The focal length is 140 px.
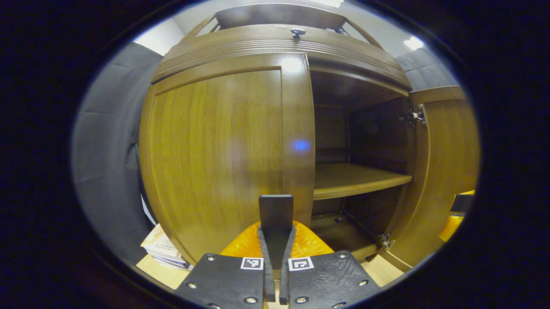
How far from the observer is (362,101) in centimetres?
31.3

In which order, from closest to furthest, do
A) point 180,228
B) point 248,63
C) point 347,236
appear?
point 248,63
point 180,228
point 347,236

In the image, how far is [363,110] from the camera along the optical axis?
0.402 metres

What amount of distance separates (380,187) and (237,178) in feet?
0.883

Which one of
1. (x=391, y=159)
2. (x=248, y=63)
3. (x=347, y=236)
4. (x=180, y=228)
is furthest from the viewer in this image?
(x=347, y=236)

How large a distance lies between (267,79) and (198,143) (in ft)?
0.380

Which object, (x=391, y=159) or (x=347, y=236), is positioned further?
(x=347, y=236)

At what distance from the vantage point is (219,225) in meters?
0.154

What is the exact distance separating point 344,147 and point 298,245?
565 mm

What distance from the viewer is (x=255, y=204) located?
14.8 cm

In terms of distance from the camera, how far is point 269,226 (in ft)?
0.365

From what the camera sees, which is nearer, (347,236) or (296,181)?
(296,181)

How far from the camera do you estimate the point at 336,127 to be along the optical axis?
54.2cm

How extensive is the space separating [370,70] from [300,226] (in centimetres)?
29.1

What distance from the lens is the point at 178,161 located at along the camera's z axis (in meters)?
0.144

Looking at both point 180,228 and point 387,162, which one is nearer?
point 180,228

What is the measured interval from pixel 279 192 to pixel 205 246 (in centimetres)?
18.1

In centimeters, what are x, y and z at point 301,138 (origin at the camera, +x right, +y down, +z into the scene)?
(2.7, -1.9, 13.5)

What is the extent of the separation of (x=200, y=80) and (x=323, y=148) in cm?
51.7

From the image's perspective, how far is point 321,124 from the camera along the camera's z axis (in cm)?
53.4

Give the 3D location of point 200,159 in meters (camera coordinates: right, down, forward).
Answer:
(-0.088, 0.005, 0.145)

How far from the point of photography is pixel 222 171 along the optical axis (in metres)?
0.146

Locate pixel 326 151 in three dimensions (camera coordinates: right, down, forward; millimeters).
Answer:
(217, -18, 549)
